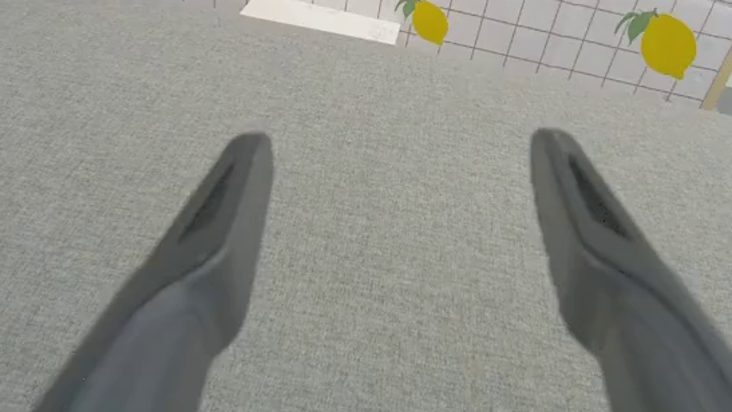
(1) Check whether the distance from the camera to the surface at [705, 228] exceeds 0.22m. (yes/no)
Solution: yes
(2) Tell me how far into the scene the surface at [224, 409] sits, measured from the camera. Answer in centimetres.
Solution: 20.9cm
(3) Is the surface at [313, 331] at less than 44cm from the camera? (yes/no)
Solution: yes
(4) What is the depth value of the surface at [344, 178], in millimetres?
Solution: 293mm
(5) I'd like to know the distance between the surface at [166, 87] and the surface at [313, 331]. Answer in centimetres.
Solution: 15.8cm
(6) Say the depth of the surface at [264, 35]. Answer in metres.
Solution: 0.394m
